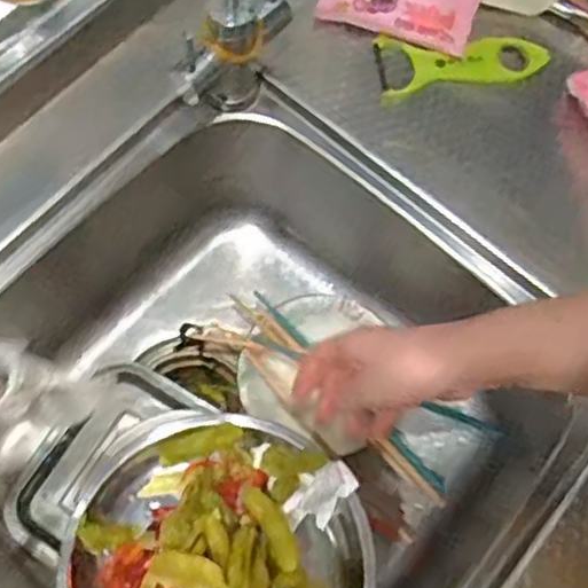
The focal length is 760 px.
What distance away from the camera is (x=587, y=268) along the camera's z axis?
1.898 ft

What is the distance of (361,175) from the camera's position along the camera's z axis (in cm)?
61.9

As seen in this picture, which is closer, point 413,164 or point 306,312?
point 413,164

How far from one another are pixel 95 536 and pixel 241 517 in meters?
0.083

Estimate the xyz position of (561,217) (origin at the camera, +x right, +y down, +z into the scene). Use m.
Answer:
(0.208, -0.060, 0.593)

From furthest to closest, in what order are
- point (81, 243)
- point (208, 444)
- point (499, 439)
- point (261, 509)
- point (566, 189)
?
point (81, 243), point (499, 439), point (566, 189), point (208, 444), point (261, 509)

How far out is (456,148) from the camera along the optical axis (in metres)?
0.619

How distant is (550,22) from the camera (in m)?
0.676

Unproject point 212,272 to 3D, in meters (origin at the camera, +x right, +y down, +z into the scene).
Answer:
(-0.084, -0.022, 0.776)

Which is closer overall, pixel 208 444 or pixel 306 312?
pixel 208 444

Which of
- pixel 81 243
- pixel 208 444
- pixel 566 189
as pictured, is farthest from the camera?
pixel 81 243

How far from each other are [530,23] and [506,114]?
112 millimetres

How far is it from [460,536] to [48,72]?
0.521 meters

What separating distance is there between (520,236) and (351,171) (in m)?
0.144

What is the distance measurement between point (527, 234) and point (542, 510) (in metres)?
0.208

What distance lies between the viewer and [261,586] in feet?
1.231

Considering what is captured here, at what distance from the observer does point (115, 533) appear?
424 millimetres

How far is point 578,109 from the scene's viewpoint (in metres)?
0.620

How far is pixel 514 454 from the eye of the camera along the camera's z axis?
2.258 feet

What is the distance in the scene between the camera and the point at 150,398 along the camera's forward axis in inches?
28.10

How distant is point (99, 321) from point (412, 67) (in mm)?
401

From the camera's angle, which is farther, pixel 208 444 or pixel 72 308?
pixel 72 308

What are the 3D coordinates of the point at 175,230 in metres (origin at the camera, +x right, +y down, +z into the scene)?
(-0.123, -0.066, 0.782)
